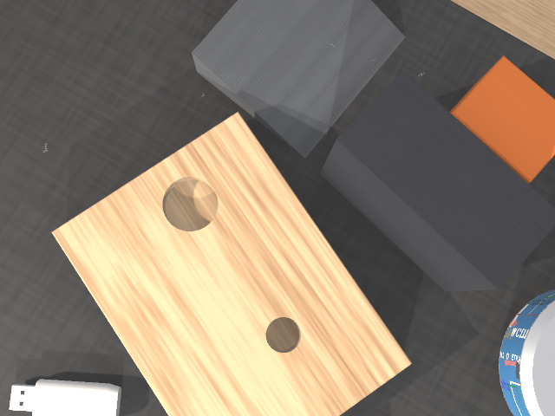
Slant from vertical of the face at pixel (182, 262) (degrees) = 90
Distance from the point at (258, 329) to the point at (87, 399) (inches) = 4
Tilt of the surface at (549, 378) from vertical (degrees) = 90
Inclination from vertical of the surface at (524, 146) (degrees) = 90
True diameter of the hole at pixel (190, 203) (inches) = 1
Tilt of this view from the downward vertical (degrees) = 8
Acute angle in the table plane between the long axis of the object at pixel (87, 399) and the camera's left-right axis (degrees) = 4
